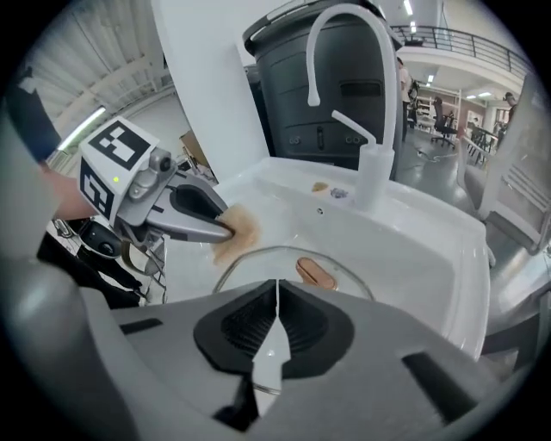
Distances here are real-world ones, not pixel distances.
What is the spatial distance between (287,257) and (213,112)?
0.596 metres

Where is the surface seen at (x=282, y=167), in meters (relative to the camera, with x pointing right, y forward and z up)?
(0.015, 0.453, 0.175)

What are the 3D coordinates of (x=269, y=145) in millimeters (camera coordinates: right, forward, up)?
(-48, 602, 355)

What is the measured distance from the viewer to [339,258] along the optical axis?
0.317 meters

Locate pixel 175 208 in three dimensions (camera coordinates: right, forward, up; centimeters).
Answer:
(-11.8, 12.5, 0.9)

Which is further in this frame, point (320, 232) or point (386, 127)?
point (320, 232)

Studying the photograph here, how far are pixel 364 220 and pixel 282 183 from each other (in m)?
0.248

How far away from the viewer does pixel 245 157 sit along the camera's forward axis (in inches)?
22.14

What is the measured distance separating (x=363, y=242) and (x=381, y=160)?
0.550 feet

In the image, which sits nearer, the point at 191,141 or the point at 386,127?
the point at 386,127

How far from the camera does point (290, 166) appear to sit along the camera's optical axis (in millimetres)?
432

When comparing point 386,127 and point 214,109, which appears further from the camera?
point 214,109

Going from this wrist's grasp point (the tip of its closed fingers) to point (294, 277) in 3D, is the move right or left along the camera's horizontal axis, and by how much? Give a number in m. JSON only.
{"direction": "right", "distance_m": 0.047}

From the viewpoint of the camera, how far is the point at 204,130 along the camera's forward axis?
1.472 feet

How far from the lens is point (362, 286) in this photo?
0.872 ft

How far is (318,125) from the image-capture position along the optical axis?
1.330ft

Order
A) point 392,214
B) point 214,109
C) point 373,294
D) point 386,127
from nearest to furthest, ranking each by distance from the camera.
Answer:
point 386,127, point 392,214, point 373,294, point 214,109

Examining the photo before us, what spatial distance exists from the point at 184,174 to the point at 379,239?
1.138 feet

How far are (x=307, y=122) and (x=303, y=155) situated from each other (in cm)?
13.9

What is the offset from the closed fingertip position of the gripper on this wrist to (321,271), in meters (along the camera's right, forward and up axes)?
(0.074, 0.082, -0.035)

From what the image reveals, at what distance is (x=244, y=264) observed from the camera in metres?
0.343

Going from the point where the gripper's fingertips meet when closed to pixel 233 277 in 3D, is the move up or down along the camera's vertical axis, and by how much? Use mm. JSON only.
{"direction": "down", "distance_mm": 116}

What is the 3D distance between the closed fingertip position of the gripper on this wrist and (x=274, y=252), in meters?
0.259

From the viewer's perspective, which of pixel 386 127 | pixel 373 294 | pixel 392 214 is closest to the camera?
pixel 386 127

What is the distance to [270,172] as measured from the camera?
1.514 feet

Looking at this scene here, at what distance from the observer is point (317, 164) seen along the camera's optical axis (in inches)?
14.18

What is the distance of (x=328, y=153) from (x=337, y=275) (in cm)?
42.7
